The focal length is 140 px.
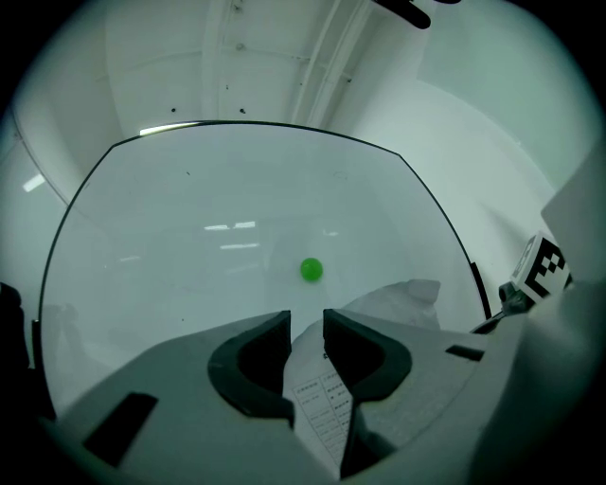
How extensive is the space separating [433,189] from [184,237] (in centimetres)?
127.9

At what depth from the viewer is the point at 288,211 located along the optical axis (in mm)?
227

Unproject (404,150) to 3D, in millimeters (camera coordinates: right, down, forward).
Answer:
(842, -761, 927)

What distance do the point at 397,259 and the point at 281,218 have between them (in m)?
0.22

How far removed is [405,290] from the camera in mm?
211

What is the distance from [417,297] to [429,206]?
1.204 feet

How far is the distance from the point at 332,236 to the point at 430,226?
13.39 inches

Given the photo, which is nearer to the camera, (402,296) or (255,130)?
(402,296)

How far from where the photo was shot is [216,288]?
0.15 metres

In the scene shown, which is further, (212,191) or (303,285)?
(212,191)

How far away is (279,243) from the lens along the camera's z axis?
0.646ft

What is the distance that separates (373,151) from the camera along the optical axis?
0.47 meters

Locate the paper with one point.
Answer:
(325,408)

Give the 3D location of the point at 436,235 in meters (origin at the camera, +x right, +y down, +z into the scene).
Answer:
(0.380, -0.016, 0.324)

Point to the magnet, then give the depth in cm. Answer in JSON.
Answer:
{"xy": [311, 270], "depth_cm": 18.4}

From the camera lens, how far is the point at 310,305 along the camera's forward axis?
16.8 centimetres

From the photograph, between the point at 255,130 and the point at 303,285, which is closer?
the point at 303,285

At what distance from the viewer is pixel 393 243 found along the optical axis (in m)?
0.26

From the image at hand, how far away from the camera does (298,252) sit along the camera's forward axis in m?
0.20
